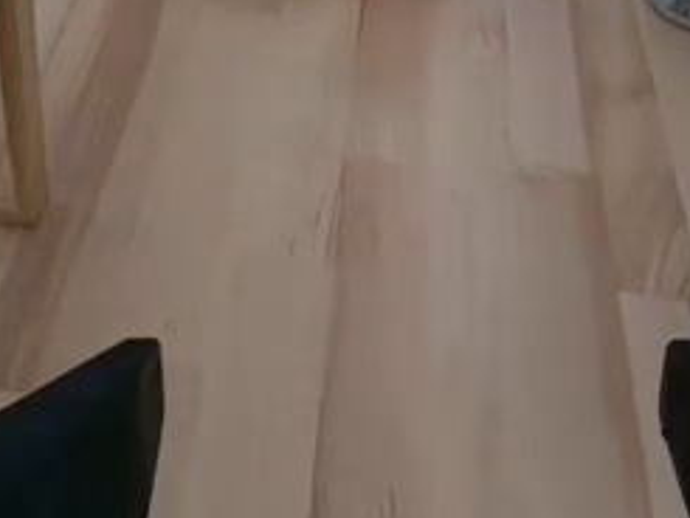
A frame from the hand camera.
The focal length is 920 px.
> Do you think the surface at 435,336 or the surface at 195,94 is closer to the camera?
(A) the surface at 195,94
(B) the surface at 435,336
B
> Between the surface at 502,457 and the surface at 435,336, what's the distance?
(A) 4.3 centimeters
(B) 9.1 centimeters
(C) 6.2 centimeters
C
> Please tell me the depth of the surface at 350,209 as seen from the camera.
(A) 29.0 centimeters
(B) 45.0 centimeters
B
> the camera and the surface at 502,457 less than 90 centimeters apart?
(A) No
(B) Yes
B
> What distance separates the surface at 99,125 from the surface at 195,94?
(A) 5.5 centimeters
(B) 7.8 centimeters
A
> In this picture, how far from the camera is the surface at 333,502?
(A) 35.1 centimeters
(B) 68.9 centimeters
A
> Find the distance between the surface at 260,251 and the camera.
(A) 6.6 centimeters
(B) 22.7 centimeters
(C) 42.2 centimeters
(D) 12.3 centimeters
C
